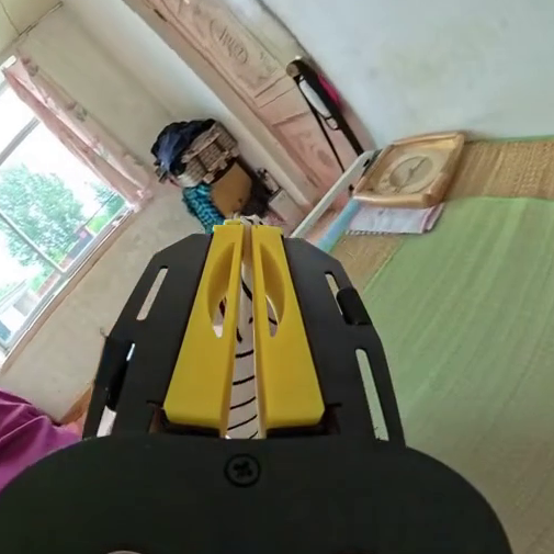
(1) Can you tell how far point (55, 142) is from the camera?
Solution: around 2.73 m
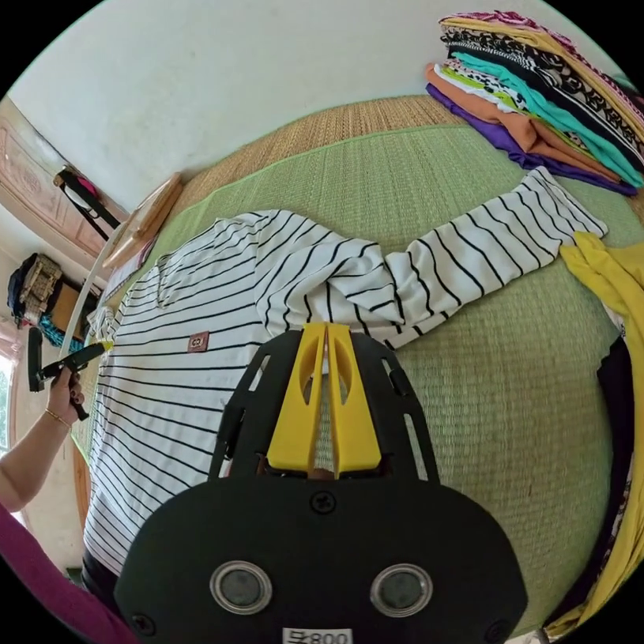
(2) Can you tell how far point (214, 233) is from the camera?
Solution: around 0.42 m
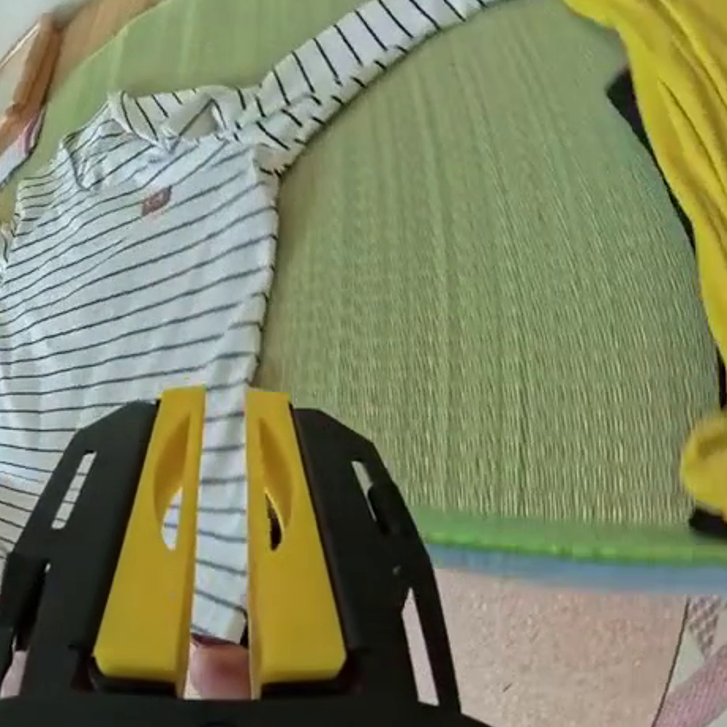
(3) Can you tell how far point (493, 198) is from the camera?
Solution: around 0.33 m
